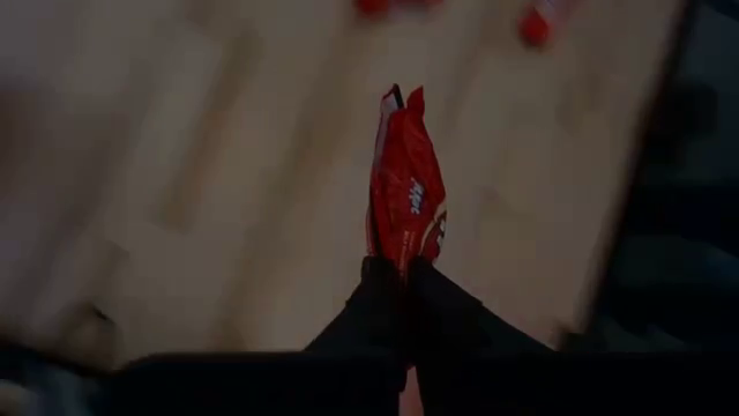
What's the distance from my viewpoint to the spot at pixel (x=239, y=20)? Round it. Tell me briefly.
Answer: Roughly 35 centimeters.
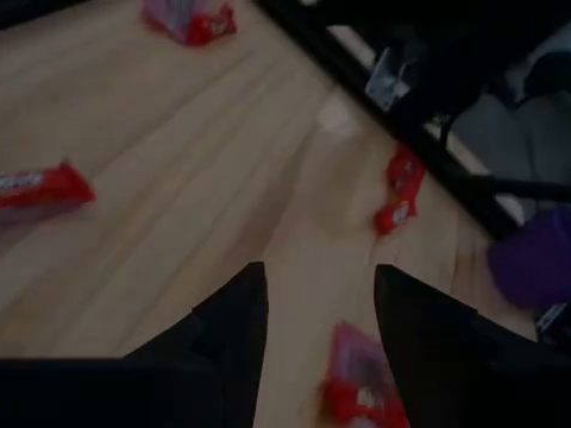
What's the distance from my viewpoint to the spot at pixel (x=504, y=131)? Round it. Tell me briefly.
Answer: Roughly 360 centimeters.
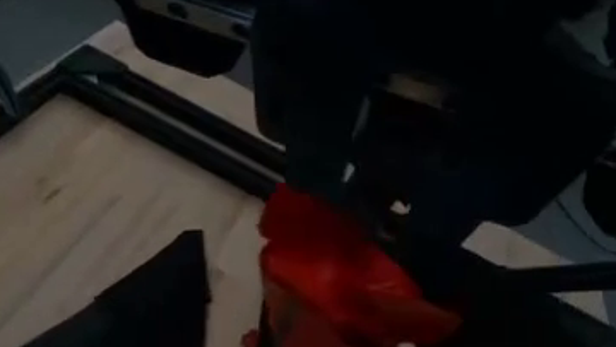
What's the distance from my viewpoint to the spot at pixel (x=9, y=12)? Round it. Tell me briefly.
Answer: Roughly 207 centimeters.
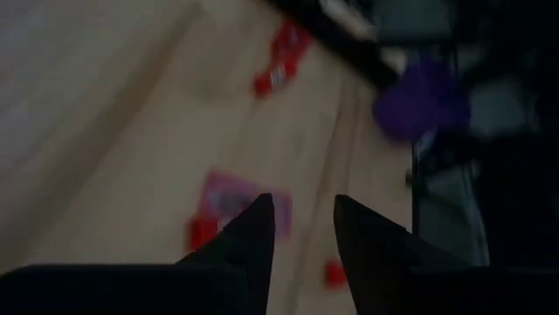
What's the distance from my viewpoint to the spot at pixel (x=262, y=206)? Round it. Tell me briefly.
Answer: Roughly 9 centimeters.
